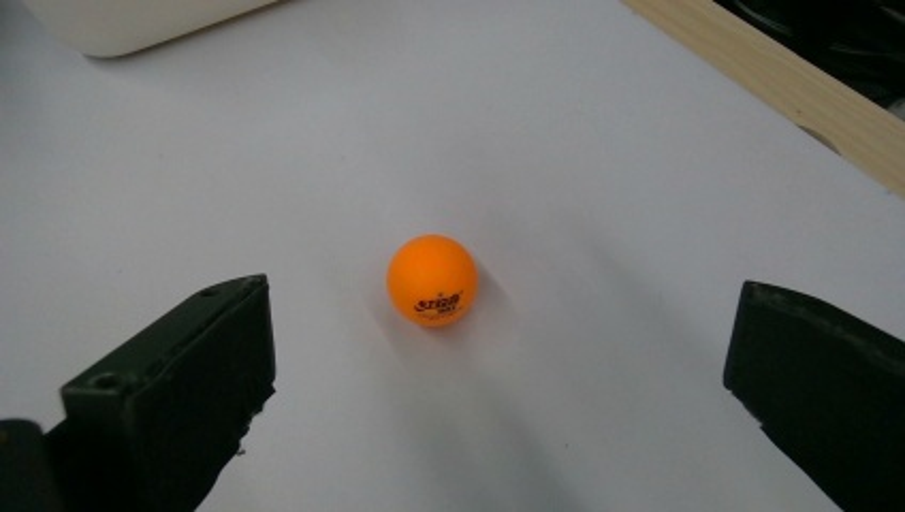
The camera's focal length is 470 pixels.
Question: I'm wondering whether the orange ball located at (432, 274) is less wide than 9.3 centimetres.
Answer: Yes

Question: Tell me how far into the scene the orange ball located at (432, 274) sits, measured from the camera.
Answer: 189 millimetres

